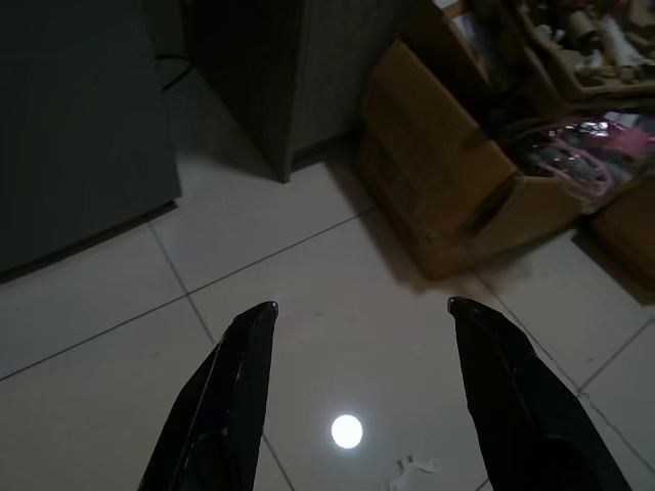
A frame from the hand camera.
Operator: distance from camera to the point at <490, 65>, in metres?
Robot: Estimated at 0.622 metres.
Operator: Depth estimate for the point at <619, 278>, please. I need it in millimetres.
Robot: The depth is 897 millimetres.
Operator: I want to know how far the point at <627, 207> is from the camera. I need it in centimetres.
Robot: The point at <627, 207> sits about 83.4 centimetres away.
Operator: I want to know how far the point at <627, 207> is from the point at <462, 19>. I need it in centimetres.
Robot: approx 53.0 centimetres
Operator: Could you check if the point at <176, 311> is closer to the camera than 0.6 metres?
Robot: no
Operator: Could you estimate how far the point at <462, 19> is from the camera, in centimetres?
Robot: Roughly 62.6 centimetres from the viewpoint.
